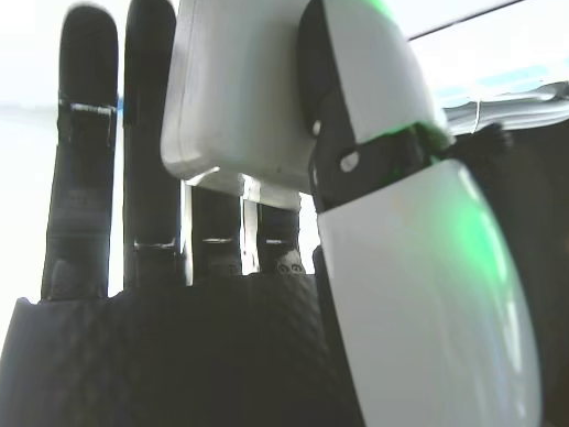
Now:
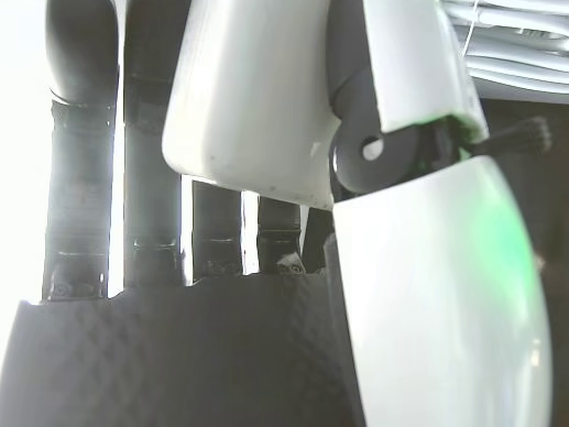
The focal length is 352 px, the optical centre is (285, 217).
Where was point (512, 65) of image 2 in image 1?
[511, 117]
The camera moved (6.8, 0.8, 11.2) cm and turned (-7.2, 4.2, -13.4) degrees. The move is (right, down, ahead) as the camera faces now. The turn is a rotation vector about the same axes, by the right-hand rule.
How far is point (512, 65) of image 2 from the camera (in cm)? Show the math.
Same point in image 1: (511, 117)
Lens distortion: too large to triangulate
Depth ≈ 20.3 cm
